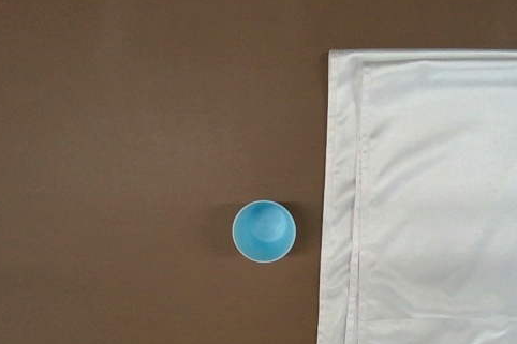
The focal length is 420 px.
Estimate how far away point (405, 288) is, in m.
0.589
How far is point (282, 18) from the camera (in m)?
0.551
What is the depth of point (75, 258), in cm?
60.2
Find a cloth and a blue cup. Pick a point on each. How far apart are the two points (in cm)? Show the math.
Cloth: pixel (471, 270), depth ~ 58.2 cm
Blue cup: pixel (263, 229), depth ~ 58.5 cm
Gap in the image plane ~ 29.8 cm
Depth gap = 58.5 - 58.2 = 0.3 cm
Distance = sqrt(gap in the image plane**2 + depth gap**2) = sqrt(29.8**2 + 0.3**2) = 29.8 cm
